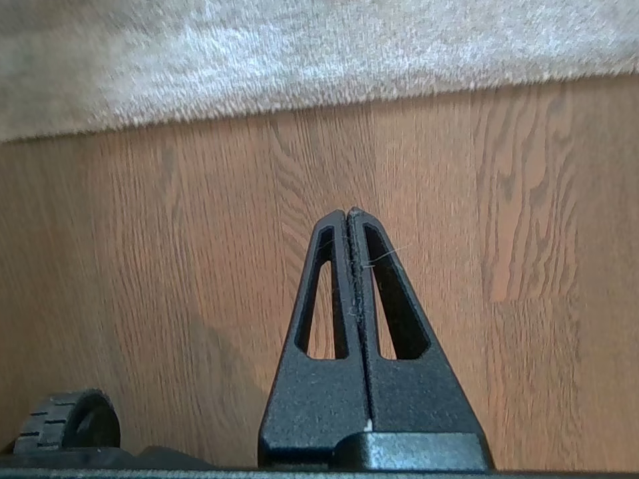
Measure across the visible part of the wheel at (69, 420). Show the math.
Actual size ~ 10.7 cm
Edges: (24, 423), (117, 417)
Size in pixels = sqrt((117 - 24)**2 + (423 - 417)**2) = 93 px
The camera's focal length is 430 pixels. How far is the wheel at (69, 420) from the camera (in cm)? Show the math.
Depth = focal length * actual size / size in pixels = 430 * 10.7 / 93 = 49.5 cm
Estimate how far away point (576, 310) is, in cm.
55.2
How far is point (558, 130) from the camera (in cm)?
52.6
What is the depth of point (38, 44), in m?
0.52
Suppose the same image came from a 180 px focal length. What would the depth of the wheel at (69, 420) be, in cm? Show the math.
Depth = focal length * actual size / size in pixels = 180 * 10.7 / 93 = 20.7 cm
